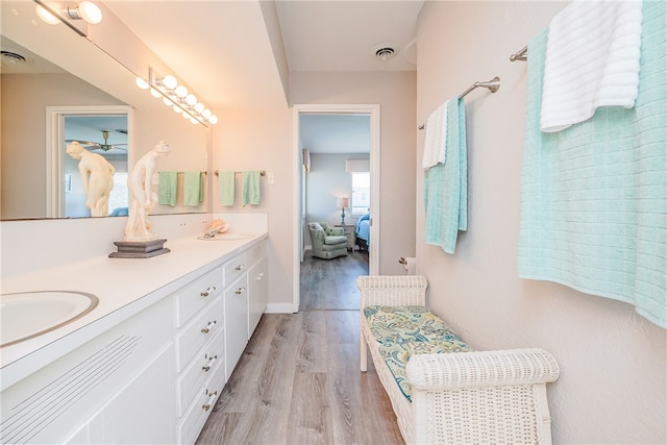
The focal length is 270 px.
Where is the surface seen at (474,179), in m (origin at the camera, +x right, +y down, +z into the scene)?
(0.61, -0.18, 1.17)

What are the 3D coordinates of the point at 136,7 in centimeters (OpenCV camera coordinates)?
(-95, -104, 131)

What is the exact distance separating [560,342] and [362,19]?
215cm

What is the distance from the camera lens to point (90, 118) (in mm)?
1253

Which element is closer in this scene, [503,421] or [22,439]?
[22,439]

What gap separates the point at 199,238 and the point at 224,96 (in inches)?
47.9

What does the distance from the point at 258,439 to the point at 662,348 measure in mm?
1394

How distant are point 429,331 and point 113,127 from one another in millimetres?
1847

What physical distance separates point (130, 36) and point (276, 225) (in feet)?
5.50

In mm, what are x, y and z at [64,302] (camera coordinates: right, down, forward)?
(-740, 220, 748)

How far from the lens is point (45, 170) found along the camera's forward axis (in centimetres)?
105

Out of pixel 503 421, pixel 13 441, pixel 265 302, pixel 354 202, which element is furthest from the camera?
pixel 354 202

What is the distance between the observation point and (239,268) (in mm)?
1663

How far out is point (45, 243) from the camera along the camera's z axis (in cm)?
105

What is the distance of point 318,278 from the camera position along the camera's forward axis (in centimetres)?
401

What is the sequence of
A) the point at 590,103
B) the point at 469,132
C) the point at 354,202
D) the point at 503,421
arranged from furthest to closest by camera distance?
the point at 354,202 → the point at 469,132 → the point at 503,421 → the point at 590,103

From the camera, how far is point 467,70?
1225mm

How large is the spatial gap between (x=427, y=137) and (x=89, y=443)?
1.62 m

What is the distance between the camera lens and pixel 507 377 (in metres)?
0.75

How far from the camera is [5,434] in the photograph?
17.4 inches

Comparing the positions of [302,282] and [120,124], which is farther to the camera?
[302,282]

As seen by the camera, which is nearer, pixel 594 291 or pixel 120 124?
pixel 594 291

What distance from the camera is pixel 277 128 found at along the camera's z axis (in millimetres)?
2629
